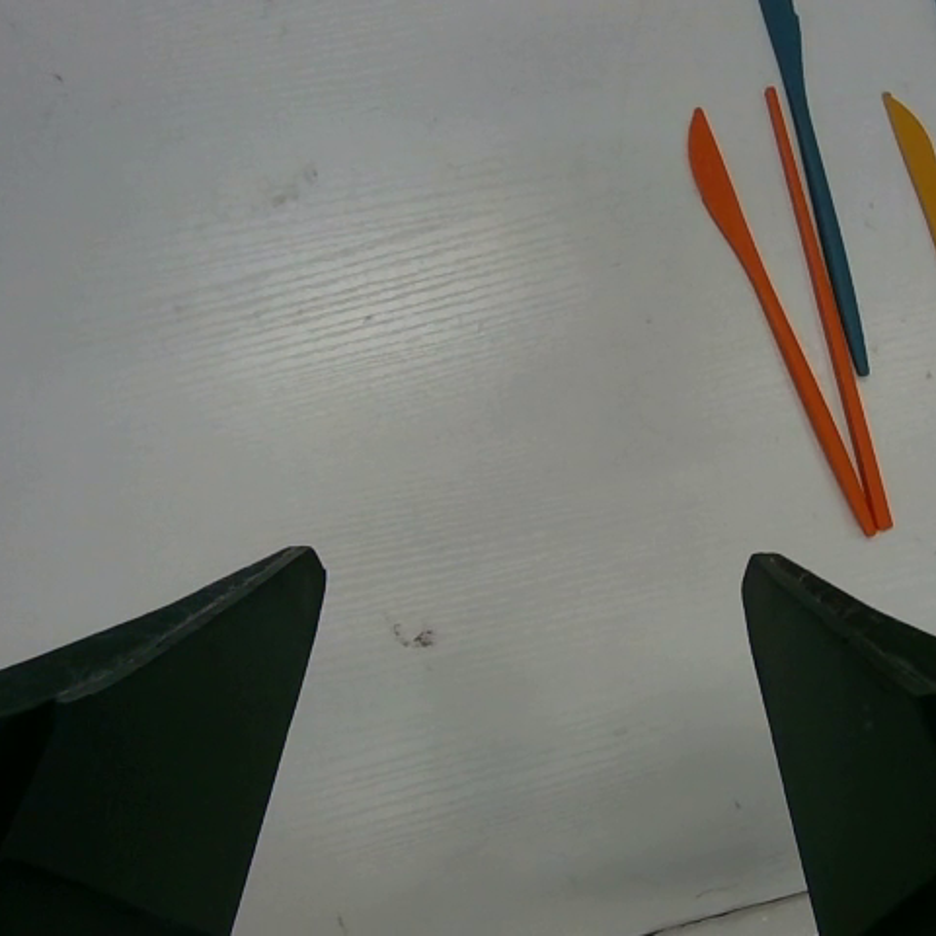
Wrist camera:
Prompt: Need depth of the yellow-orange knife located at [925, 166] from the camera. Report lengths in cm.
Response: Approximately 31.1cm.

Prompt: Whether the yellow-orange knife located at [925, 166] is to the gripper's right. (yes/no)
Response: yes

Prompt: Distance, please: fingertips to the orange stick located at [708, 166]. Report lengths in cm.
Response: It measures 22.4cm.

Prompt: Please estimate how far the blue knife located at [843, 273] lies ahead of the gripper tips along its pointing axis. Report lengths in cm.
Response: 17.9cm ahead.

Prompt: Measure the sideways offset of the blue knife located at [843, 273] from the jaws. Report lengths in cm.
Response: 12.0cm to the right to line up with the blue knife located at [843, 273].

